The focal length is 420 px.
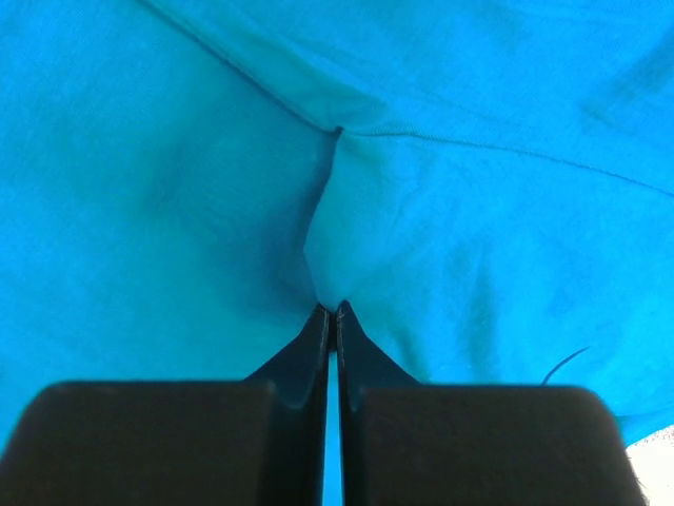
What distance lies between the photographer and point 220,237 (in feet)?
0.434

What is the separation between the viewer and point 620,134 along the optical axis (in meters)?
0.117

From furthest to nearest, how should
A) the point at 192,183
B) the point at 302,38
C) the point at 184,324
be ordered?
the point at 184,324 > the point at 192,183 > the point at 302,38

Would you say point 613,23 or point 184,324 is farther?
point 184,324

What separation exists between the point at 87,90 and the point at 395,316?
0.119m

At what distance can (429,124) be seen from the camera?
0.376 ft

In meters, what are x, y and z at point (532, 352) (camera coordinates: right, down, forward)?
(0.079, 0.039, 0.167)

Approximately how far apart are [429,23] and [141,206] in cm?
9.5

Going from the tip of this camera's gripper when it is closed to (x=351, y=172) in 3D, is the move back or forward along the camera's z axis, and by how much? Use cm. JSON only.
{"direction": "back", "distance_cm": 2.8}

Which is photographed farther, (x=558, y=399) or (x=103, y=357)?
(x=103, y=357)

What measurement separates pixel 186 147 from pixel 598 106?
115mm

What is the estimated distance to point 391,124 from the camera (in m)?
0.114

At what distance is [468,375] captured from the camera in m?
0.173

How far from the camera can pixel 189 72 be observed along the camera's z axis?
105mm

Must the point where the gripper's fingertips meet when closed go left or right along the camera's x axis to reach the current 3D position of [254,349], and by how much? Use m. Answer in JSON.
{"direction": "left", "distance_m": 0.031}

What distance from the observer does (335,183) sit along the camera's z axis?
0.405 ft

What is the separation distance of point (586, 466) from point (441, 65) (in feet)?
0.329

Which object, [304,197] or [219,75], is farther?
[304,197]

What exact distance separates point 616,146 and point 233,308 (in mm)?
133

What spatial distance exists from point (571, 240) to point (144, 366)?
0.164 meters

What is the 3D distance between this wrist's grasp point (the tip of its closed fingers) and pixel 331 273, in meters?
0.017

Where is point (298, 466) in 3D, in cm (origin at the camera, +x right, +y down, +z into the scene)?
(-0.5, 2.9, 5.6)

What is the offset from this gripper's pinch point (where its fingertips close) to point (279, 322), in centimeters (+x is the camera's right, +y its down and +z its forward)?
(-2.0, 0.5, 0.5)

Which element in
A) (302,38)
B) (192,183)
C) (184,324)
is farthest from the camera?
(184,324)

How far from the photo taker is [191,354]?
160 millimetres

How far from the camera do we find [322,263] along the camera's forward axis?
0.452ft

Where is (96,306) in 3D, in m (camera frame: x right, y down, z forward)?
(-0.085, 0.017, 0.145)
